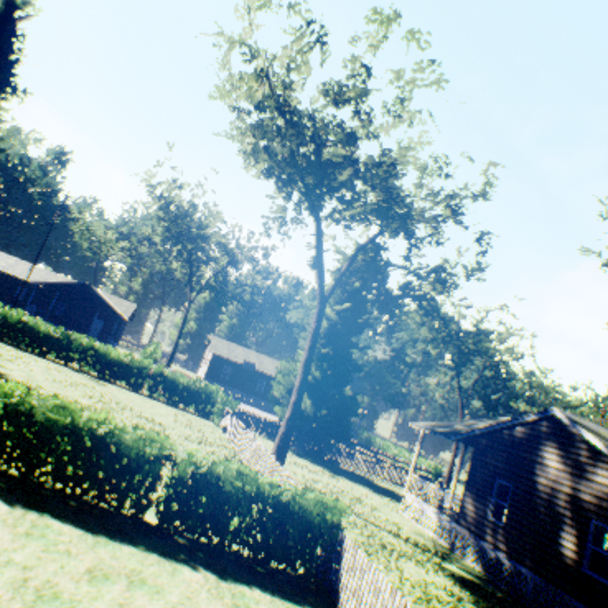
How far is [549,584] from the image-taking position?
1982cm

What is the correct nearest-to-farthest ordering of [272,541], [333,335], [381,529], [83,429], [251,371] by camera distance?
[83,429], [272,541], [381,529], [333,335], [251,371]

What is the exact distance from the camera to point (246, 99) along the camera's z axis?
83.8 feet

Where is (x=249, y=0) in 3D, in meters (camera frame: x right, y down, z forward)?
(-2.45, -13.47, 21.70)

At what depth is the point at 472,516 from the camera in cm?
2457

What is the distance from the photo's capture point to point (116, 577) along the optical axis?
31.0 feet

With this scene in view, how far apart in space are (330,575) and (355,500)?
1565 centimetres

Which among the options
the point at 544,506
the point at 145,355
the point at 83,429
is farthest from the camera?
the point at 145,355

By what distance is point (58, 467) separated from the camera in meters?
11.7

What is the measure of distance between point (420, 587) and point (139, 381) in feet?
82.1

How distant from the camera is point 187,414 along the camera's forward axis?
1371 inches

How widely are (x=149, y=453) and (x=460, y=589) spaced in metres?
11.9

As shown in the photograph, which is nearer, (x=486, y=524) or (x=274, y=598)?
(x=274, y=598)

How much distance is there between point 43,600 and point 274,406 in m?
31.4

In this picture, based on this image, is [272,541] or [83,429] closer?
[83,429]

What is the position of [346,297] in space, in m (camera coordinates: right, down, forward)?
(2.94, -0.73, 40.11)

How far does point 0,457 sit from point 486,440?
798 inches

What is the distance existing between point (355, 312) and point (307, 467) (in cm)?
1239

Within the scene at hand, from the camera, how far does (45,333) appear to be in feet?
114

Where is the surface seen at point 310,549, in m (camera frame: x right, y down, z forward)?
(0.04, 5.53, 13.07)

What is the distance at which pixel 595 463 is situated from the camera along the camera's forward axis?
19.6 m

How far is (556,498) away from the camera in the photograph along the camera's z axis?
20719 mm

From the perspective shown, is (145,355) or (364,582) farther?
(145,355)
